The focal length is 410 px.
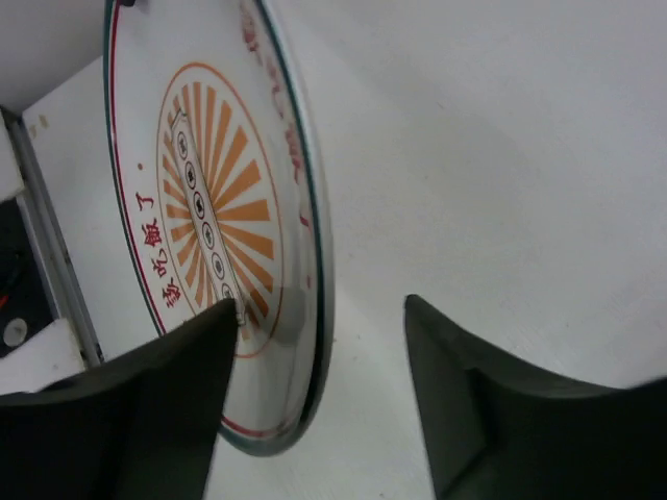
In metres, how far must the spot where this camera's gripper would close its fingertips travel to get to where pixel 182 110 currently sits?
0.088

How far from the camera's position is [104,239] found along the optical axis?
462 mm

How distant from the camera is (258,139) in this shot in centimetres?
11.6

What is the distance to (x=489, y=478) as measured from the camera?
0.229ft

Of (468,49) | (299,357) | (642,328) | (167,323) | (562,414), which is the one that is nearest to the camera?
(562,414)

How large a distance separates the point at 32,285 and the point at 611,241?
1.908 ft

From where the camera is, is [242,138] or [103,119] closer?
[242,138]

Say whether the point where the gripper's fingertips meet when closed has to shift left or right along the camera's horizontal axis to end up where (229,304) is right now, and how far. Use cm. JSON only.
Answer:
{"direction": "left", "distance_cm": 3.1}

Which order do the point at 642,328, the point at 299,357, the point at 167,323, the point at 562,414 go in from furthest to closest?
the point at 642,328 > the point at 167,323 > the point at 299,357 > the point at 562,414

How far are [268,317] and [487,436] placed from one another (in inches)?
3.03

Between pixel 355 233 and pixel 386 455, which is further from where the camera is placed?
pixel 355 233

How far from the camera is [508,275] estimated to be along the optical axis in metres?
0.338

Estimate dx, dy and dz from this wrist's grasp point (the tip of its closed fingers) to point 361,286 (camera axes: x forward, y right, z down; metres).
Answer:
(0.215, 0.028, 0.011)

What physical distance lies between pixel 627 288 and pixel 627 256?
0.026 meters

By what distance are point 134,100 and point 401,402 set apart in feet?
0.901

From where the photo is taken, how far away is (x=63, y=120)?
55.3 centimetres

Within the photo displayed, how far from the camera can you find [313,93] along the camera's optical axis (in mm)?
452

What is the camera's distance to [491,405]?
0.067m

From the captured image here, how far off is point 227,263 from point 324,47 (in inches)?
15.81

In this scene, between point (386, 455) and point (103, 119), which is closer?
point (386, 455)

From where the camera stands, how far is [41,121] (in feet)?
1.856

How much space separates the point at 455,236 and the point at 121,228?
14.23 inches

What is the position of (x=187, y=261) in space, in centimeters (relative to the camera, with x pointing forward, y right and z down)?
(17.6, -6.4, 0.4)

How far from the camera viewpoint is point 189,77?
0.462 ft

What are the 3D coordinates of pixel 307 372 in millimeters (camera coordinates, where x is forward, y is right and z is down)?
(111, -7, 32)

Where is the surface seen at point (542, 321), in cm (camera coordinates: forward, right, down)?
(32.0, 16.2, 5.4)

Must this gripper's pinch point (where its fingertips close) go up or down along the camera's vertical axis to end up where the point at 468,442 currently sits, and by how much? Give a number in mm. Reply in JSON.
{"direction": "down", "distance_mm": 18}
